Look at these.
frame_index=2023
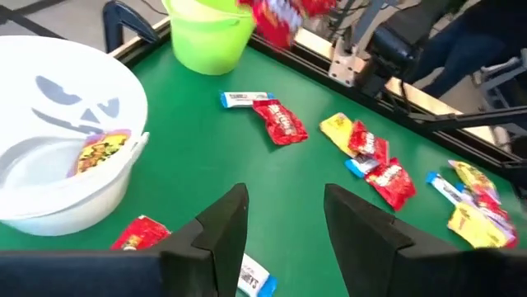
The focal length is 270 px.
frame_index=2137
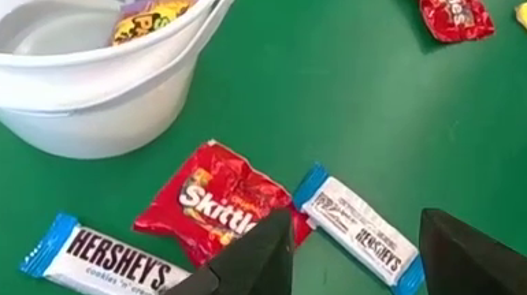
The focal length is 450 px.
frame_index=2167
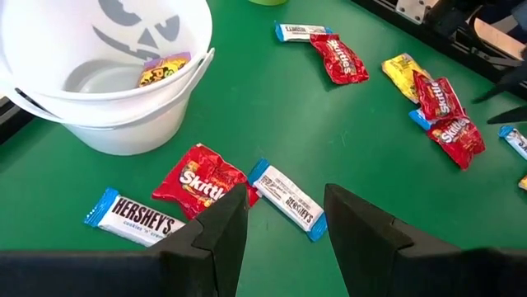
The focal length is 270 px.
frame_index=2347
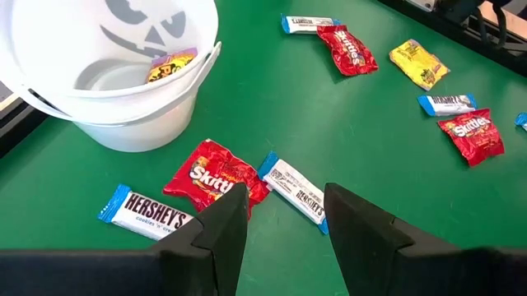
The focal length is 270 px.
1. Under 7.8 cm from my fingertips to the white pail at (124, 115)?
No.
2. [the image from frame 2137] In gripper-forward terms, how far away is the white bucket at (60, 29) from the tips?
19.3 cm from the fingertips.
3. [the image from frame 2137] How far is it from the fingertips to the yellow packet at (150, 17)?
Approximately 21.1 cm.
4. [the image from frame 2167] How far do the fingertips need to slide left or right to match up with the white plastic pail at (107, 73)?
Maybe 17.8 cm left.
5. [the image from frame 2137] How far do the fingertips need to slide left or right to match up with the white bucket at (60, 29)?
My estimate is 17.7 cm left.
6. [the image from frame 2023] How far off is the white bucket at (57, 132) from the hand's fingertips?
The fingertips are 29.2 cm from the white bucket at (57, 132).
